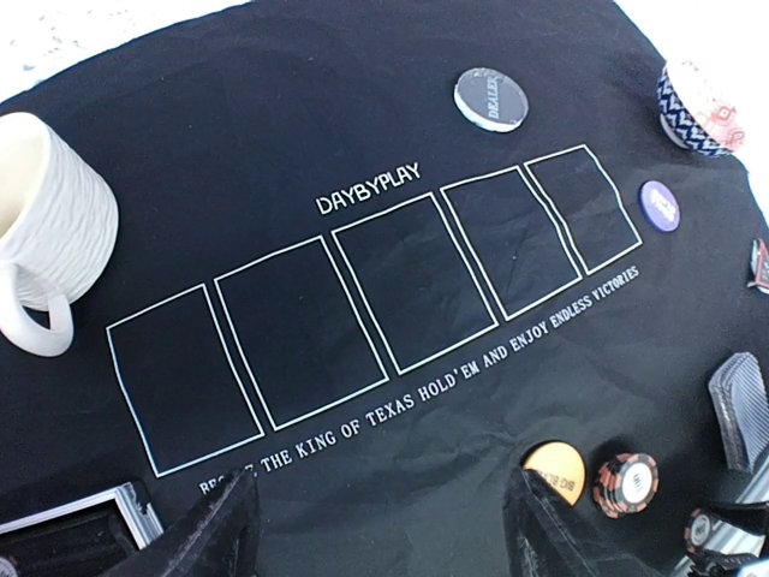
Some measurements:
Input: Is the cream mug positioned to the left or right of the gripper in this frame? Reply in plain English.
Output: That's left.
